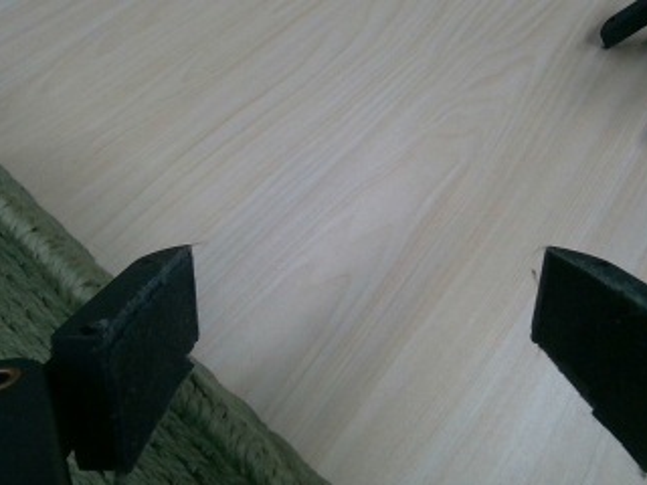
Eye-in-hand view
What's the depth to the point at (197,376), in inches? Somewhere near 3.7 in.
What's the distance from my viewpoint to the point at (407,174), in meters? It's about 0.284 m away.
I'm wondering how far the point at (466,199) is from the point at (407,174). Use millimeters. About 40 mm, straight-line.
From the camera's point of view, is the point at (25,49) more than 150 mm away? Yes
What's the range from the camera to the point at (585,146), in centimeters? Roughly 30.1 cm.
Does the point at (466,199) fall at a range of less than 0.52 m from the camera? Yes
